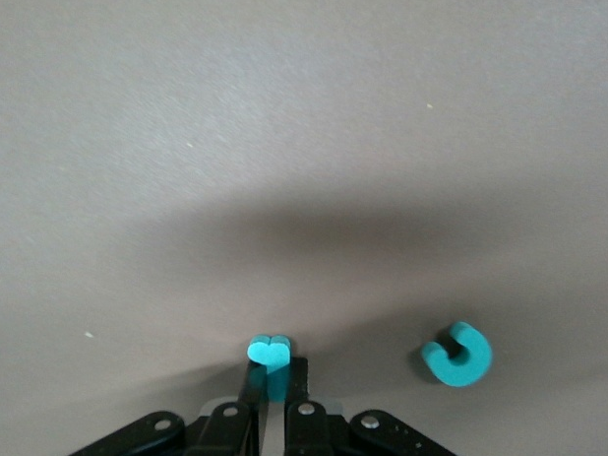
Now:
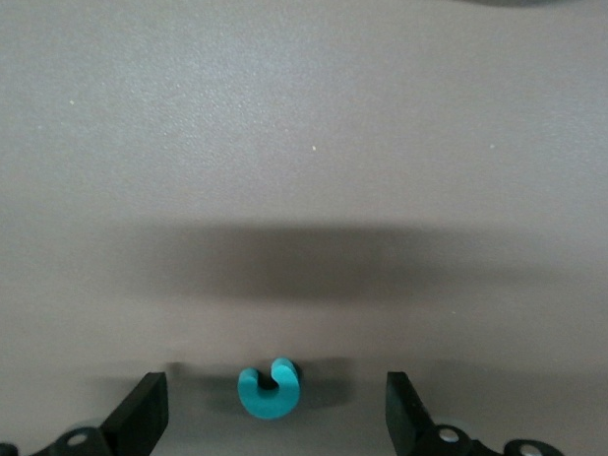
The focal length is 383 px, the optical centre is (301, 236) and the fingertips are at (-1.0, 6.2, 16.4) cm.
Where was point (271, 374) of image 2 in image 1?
[456, 340]
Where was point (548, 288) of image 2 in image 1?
out of view
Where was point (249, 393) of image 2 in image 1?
[440, 364]
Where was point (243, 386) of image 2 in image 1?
[433, 360]
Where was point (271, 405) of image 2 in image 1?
[465, 370]
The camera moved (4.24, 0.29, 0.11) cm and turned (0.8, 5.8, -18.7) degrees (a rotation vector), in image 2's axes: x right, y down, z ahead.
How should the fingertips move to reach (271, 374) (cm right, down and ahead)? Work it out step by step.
In image 1: (456, 340)
Lens distortion: small
With the camera's turn undone = (456, 340) rotated by (-0.8, -5.8, 18.7) degrees = (373, 379)
Shift in x = 373 - 271 = 102 px
Pixels from centre = 373 - 301 = 72 px
Depth = (focal length × move right - pixels from centre × move ahead) / shift = (383 × 4.24 - 72 × 0.11) / 102 = (1623.92 - 7.92) / 102 = 1616 / 102 = 15.8 cm
Right of the camera = (x - centre x) × depth / focal length = (271 - 301) × 15.8 / 383 = -1.2 cm
Down from the camera = (y - centre y) × depth / focal length = (374 - 236) × 15.8 / 383 = 5.7 cm
From the fingertips = (right, down, depth) - fingertips = (-1.2, 5.7, 15.8) - (-1.0, 6.2, 16.4) = (-0.2, -0.5, -0.6) cm
Between the fingers? yes
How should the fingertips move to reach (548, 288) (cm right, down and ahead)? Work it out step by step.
In image 1: out of view, so can't triangulate
Depth by eye ≈ 16.3 cm
Right of the camera ≈ 10.7 cm
Down from the camera ≈ 2.2 cm
From the fingertips = (right, down, depth) - fingertips = (10.7, 2.2, 16.3) - (-1.0, 6.2, 16.4) = (11.7, -4.0, -0.1) cm
Between the fingers? no
